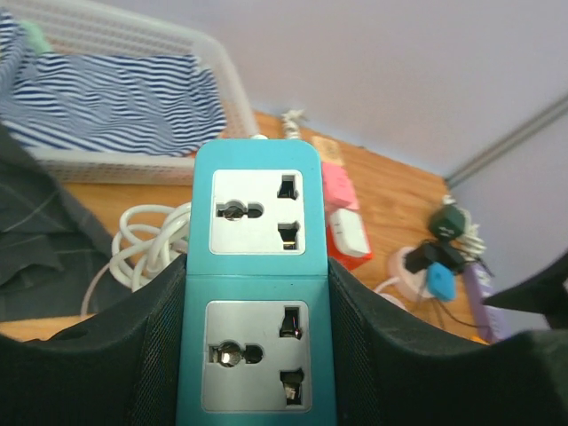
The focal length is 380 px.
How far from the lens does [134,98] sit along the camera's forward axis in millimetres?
538

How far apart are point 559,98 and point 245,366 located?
39.39 inches

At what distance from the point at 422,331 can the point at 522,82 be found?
2.983 ft

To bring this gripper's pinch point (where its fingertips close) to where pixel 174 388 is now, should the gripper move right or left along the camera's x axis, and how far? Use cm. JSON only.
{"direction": "left", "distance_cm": 1.8}

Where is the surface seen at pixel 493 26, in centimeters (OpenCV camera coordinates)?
(36.7, -32.8, 69.0)

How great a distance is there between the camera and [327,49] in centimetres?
68.3

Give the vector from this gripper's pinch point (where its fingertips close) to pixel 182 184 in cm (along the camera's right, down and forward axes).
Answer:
(-13.8, -6.1, 39.6)

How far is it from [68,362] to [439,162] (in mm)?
1056

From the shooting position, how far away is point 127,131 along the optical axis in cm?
47.9

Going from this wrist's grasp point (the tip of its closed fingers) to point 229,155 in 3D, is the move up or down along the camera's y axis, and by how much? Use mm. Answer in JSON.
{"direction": "up", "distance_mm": 41}

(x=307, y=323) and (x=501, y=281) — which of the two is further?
(x=501, y=281)

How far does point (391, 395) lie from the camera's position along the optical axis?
6.3cm

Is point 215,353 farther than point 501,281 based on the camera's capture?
No

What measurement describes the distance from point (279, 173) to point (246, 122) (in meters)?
0.435

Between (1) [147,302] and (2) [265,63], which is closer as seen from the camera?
(1) [147,302]

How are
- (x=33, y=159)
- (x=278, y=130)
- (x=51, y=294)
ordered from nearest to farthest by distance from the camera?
(x=33, y=159) < (x=51, y=294) < (x=278, y=130)

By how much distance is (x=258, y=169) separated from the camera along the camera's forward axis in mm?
136

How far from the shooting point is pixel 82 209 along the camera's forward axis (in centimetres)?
40.1

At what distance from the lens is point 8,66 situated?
0.418 meters

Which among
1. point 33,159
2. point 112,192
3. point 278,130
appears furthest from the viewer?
point 278,130

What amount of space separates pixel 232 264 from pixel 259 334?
24 millimetres

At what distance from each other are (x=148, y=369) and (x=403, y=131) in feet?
2.932

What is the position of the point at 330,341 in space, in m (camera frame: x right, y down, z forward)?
(0.014, 0.038, 0.115)

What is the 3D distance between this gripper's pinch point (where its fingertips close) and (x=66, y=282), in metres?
0.346

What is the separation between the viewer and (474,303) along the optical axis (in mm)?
786

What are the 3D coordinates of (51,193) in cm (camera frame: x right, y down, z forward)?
(-24.6, -2.1, 39.1)

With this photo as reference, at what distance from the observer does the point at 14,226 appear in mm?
383
